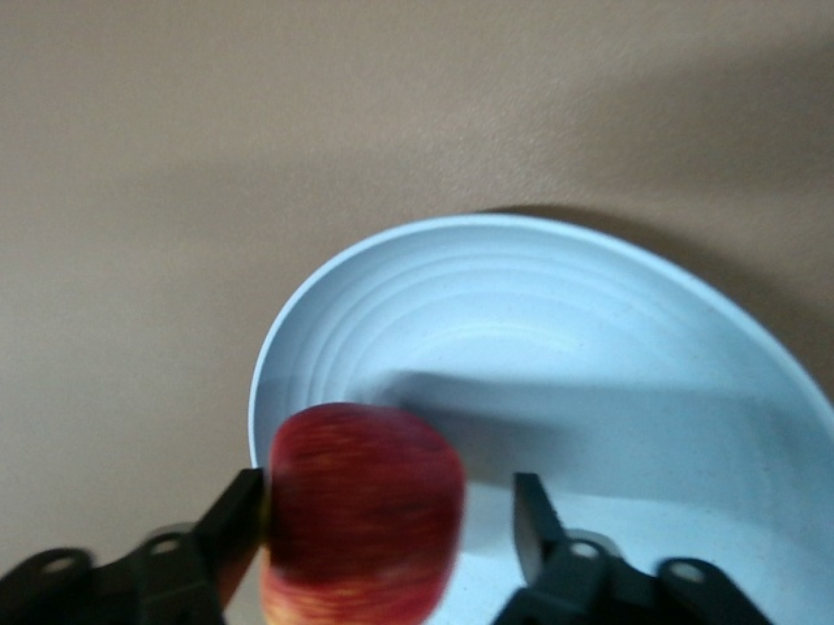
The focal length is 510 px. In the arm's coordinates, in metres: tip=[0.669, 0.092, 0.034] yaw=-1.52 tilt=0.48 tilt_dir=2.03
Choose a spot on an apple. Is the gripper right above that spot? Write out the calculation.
Apple: pixel (366, 482)
Spot straight below the gripper: (389, 508)
Offset right in the image: about 0.004 m
Offset up in the image: about 0.022 m
Image right, in the arm's axes = (cos(yaw), sin(yaw)) = (cos(-1.52), sin(-1.52)) = (0.051, -0.999)
Image up, in the arm's axes = (-sin(yaw), cos(yaw)) = (0.999, 0.051)
Move = offset right * image right + offset up * image up = 0.004 * (0.051, -0.999) + 0.022 * (0.999, 0.051) = (0.022, -0.003) m
Target = tip + move = (0.669, 0.092) + (0.022, -0.003) = (0.691, 0.089) m
Length of the move = sqrt(0.022^2 + (-0.003)^2) = 0.022 m
Lined up (within 0.02 m)? 0.022 >= 0.02, so no
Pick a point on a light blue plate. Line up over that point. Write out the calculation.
Light blue plate: pixel (568, 357)
Spot straight below the gripper: (389, 508)
Offset right in the image: about 0.050 m
Offset up in the image: about 0.049 m
Image right, in the arm's axes = (cos(yaw), sin(yaw)) = (cos(-1.52), sin(-1.52)) = (0.051, -0.999)
Image up, in the arm's axes = (-sin(yaw), cos(yaw)) = (0.999, 0.051)
Move = offset right * image right + offset up * image up = 0.050 * (0.051, -0.999) + 0.049 * (0.999, 0.051) = (0.052, -0.047) m
Target = tip + move = (0.669, 0.092) + (0.052, -0.047) = (0.721, 0.045) m
Length of the move = sqrt(0.052^2 + (-0.047)^2) = 0.070 m
Lined up before the move (within 0.02 m)? 0.070 >= 0.02, so no
